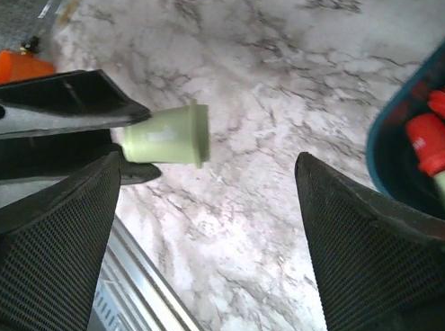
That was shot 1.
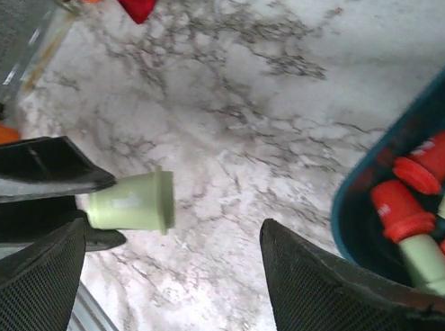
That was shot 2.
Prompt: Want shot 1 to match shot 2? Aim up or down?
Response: up

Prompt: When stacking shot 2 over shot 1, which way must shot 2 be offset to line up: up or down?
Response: up

